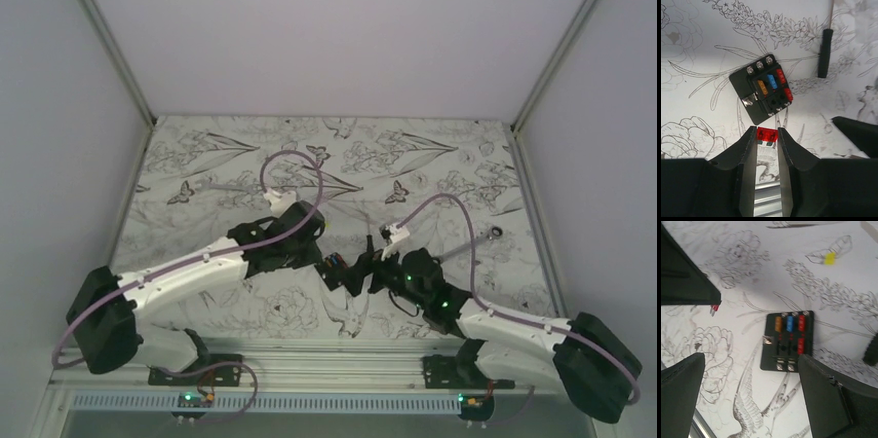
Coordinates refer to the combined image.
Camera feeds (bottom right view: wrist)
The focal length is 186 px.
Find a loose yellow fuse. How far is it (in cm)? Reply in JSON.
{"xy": [830, 258], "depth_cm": 27.1}
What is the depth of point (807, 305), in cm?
26.3
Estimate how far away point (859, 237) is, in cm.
26.2
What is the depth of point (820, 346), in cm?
23.7
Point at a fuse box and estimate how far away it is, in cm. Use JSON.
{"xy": [786, 341], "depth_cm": 23.7}
